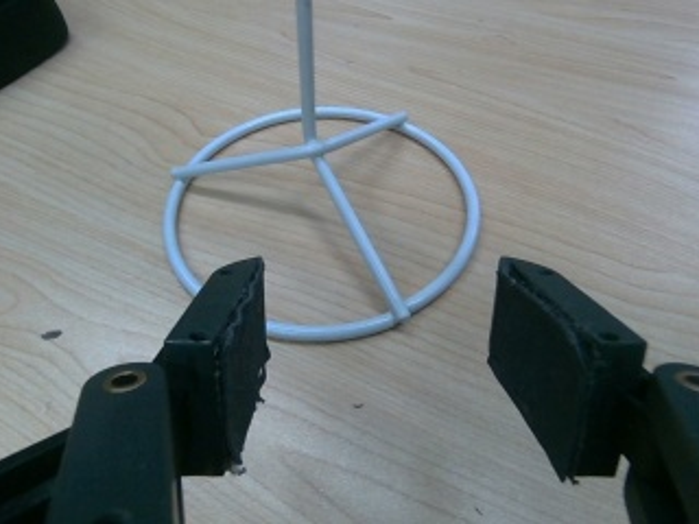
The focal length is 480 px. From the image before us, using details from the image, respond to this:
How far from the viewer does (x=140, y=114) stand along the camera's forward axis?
253 millimetres

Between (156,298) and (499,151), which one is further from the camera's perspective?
(499,151)

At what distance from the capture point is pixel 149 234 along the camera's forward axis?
201 millimetres

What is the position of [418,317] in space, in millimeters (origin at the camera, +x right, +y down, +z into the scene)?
(25, 21, 176)

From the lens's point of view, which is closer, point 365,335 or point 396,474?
point 396,474

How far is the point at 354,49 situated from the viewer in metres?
0.294

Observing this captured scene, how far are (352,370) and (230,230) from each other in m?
0.082

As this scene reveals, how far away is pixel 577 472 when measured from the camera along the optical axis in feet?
0.251

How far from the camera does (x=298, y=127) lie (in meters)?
0.245

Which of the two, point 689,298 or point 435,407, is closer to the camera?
point 435,407

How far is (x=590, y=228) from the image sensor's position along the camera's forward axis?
0.203 metres

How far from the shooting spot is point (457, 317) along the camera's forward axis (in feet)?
0.578

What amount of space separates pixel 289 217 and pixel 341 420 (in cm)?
9.2

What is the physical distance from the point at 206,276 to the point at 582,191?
16.9 cm

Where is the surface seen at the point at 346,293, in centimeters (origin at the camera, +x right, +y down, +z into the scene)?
(-0.1, 1.2, 18.3)

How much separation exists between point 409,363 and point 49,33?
0.290 m

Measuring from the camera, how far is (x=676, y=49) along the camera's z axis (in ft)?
0.959

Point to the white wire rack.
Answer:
[468, 212]
